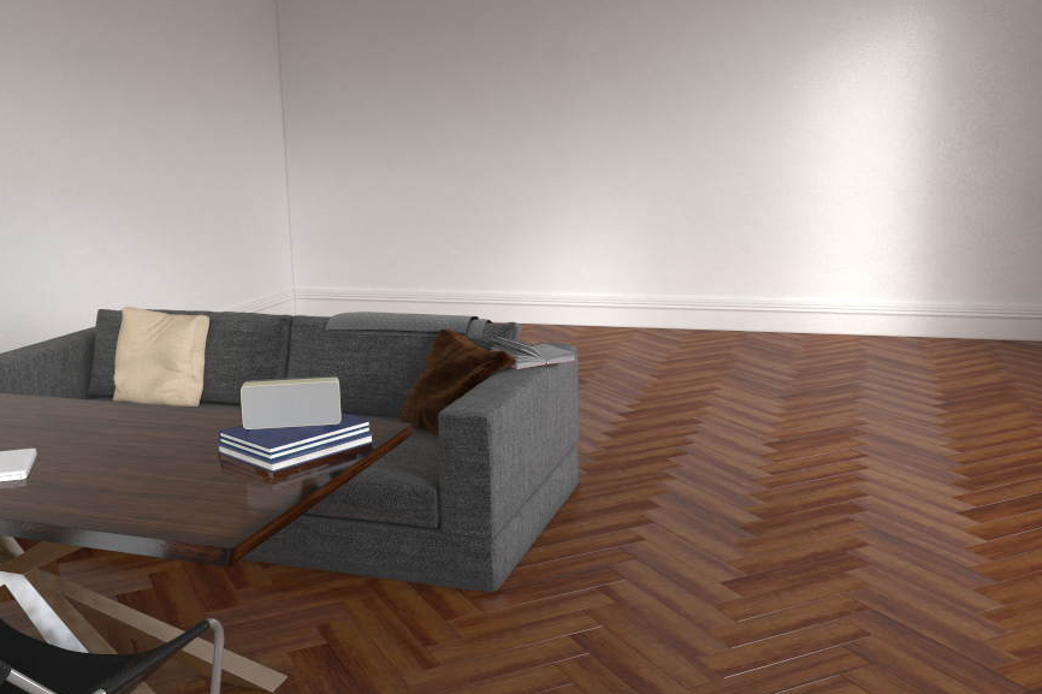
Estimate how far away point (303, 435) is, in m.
3.002
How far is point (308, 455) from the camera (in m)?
2.990
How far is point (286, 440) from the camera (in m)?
3.005
